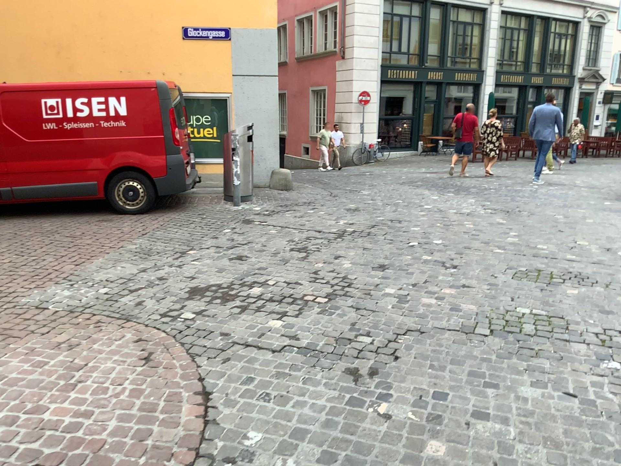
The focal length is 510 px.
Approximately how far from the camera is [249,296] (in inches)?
164

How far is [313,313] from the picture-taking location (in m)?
3.80

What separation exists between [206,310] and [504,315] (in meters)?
2.18

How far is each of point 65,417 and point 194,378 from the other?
67cm

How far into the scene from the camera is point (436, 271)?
4668 millimetres

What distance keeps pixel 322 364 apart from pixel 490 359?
38.9 inches

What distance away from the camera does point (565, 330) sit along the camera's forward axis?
342 centimetres

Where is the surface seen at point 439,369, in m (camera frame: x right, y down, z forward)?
(0.76, 0.77, 2.94)

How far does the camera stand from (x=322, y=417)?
2.49 metres

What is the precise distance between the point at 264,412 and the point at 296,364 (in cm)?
52

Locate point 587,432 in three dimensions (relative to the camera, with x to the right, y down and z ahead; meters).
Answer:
(1.27, 0.90, 2.32)

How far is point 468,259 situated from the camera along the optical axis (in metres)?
4.98

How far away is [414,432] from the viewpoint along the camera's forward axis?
2367 millimetres

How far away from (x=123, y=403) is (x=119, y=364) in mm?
444

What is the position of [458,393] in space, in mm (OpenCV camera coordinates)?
(796, 831, 2676)

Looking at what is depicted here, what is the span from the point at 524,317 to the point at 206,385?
2.26 meters

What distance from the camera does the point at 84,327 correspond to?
3543 mm

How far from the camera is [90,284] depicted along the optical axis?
14.7 feet
